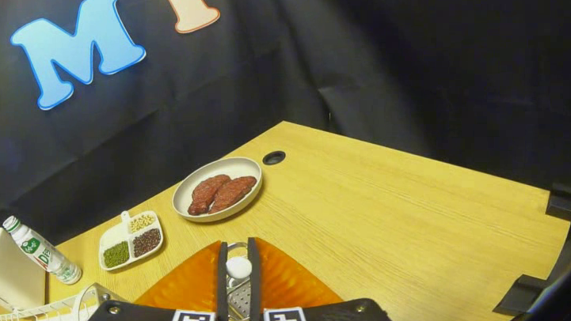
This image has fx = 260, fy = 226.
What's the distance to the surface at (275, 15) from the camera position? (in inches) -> 32.6 inches.
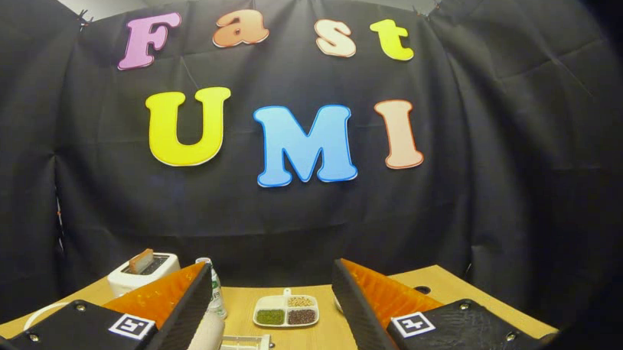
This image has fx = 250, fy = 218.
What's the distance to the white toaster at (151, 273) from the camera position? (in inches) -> 16.1 inches.
